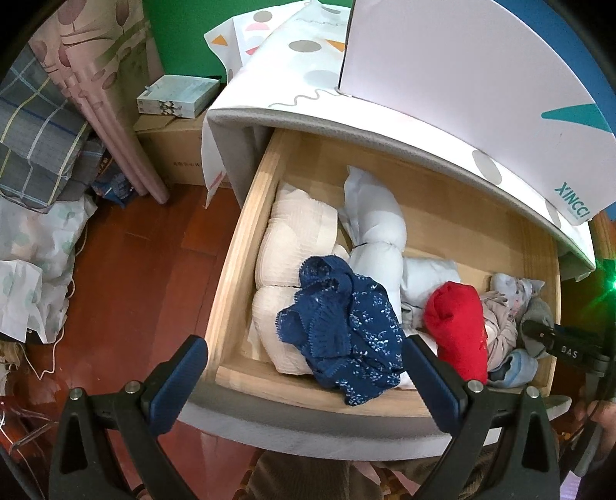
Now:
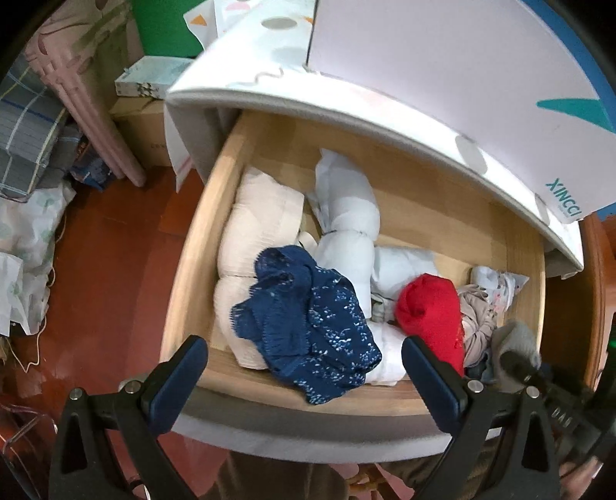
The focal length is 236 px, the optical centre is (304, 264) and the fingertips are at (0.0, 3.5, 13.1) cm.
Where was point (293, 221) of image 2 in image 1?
[329, 234]
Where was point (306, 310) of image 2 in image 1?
[346, 315]
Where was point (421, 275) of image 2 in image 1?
[446, 283]
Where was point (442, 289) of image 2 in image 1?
[466, 294]
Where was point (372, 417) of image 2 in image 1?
[406, 418]
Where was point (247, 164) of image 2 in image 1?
[281, 180]
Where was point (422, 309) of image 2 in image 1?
[450, 313]
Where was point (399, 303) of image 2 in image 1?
[426, 309]
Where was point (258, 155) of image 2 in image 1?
[289, 173]
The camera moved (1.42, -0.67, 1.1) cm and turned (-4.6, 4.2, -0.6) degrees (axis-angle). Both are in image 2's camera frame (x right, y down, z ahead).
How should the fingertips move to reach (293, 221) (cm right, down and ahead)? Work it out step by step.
Match in image 1: (329, 234)
Lens distortion: small
Corrected for the turn = (329, 234) rotated by (4.6, -4.2, 0.6) degrees = (312, 215)
Disparity in x = 312 - 293 = 19 px
Pixels from centre = 312 - 304 = 8 px
Depth = (focal length * move right - pixels from centre * move ahead) / disparity = (236 * 1.42 - 8 * 1.1) / 19 = (335.12 - 8.8) / 19 = 326.32 / 19 = 17.2 cm
Right of the camera = (x - centre x) * depth / focal length = (293 - 304) * 17.2 / 236 = -0.8 cm
Down from the camera = (y - centre y) * depth / focal length = (221 - 264) * 17.2 / 236 = -3.1 cm
Offset = (right, down, depth) - fingertips = (-0.8, -3.1, 17.2) - (0.0, 3.5, 13.1) = (-0.8, -6.6, 4.1) cm
Would closing now pinch that exact spot? no
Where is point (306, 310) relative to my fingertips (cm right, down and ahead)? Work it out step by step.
Match in image 1: (346, 315)
Lens distortion: too large to triangulate
Depth ~ 13.3 cm
Right of the camera = (x - centre x) * depth / focal length = (306 - 304) * 13.3 / 236 = 0.1 cm
Down from the camera = (y - centre y) * depth / focal length = (310 - 264) * 13.3 / 236 = 2.6 cm
Offset = (right, down, depth) - fingertips = (0.1, 2.6, 13.3) - (0.0, 3.5, 13.1) = (0.1, -0.9, 0.2) cm
Would closing now pinch that exact spot? yes
